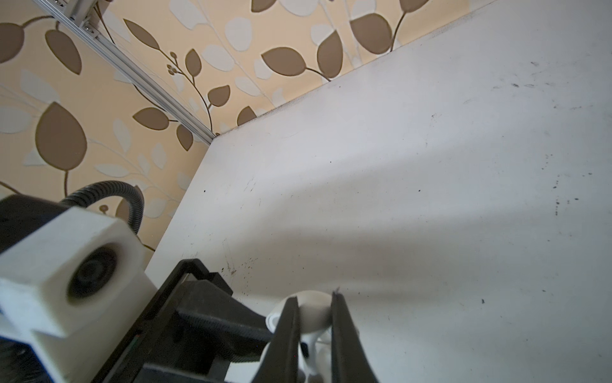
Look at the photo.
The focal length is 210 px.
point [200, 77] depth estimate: 64 cm.
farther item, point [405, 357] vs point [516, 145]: Point [516, 145].
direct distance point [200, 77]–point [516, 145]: 73 cm.
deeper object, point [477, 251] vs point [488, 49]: Point [488, 49].
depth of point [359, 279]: 26 cm.
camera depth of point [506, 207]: 22 cm.
